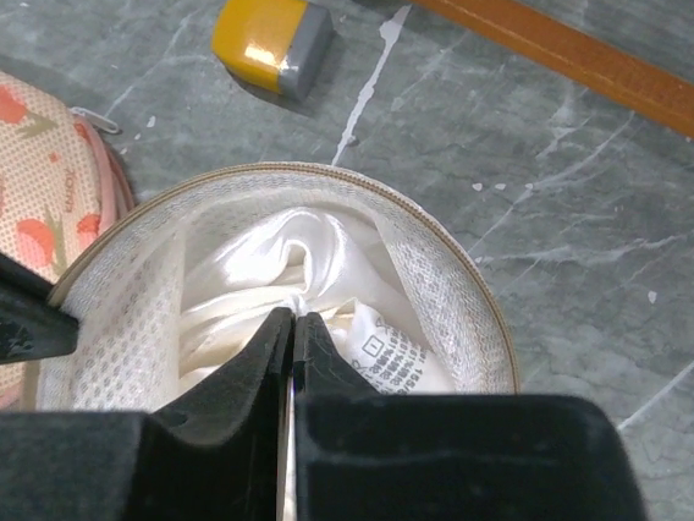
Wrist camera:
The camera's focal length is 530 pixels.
The estimated depth of the point at (23, 221) from the camera is 264 millimeters.
The image puts the point at (557, 91) at a depth of 260 millimeters.
The depth of the point at (471, 16) is 244 millimeters.
Along the camera's viewing axis, the point at (431, 27) is 268 millimeters out.
